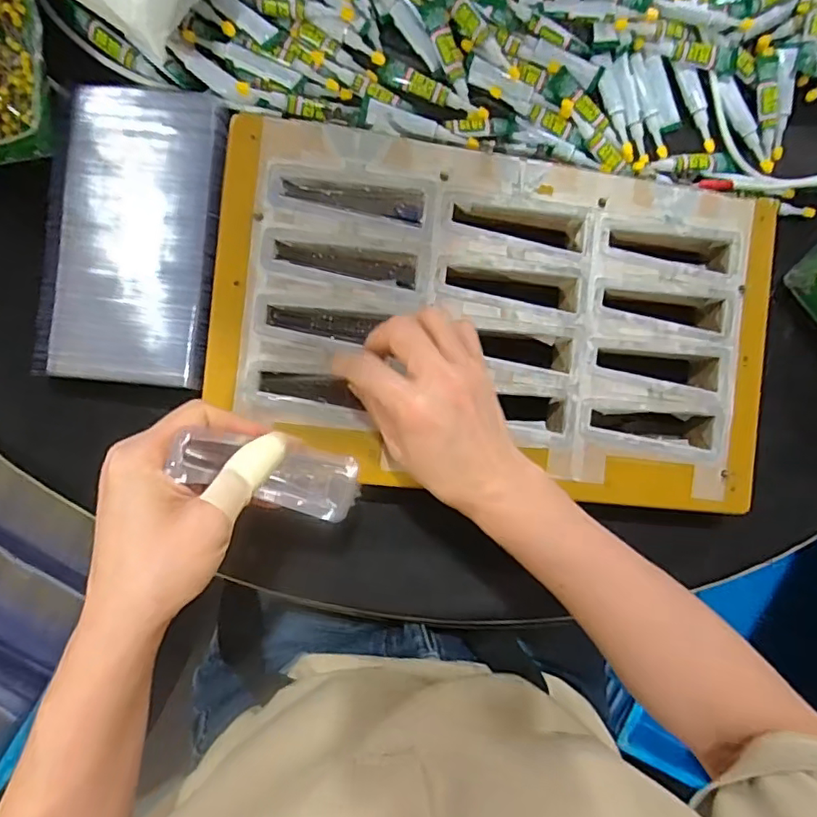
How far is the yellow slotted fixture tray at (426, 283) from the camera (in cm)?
40.7
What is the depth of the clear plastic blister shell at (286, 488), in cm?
30.4
